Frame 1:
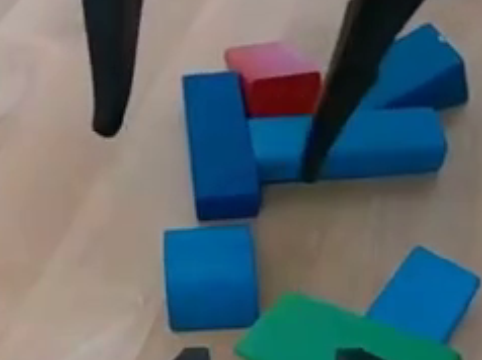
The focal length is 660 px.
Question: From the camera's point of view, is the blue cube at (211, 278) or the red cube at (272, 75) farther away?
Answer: the red cube

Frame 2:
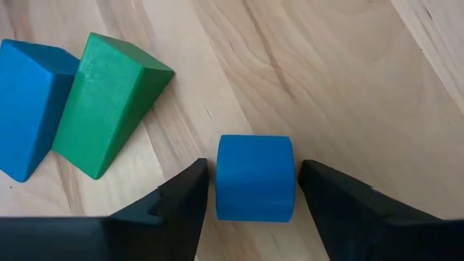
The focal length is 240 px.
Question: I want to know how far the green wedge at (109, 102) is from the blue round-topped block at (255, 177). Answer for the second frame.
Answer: 6.7 cm

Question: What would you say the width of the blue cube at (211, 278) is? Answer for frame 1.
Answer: 3.0 cm

